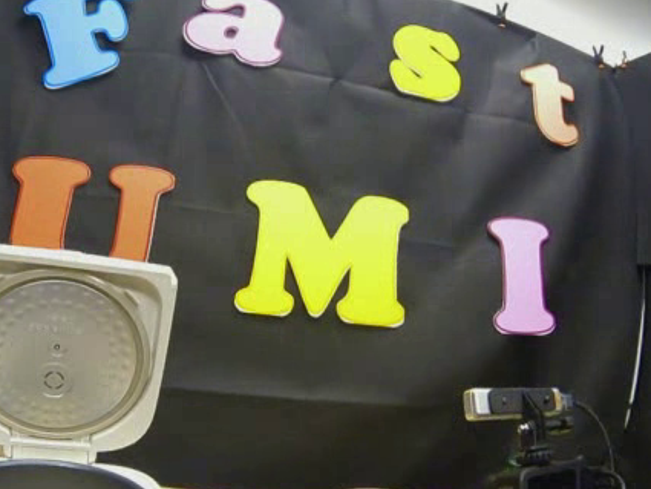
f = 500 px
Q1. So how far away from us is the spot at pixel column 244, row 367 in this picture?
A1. 858 millimeters.

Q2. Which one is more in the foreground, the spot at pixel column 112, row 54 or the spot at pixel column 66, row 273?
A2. The spot at pixel column 66, row 273.

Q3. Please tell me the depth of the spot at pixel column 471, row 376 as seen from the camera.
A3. 932 millimeters.

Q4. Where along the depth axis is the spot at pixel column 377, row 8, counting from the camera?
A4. 1093 millimeters.

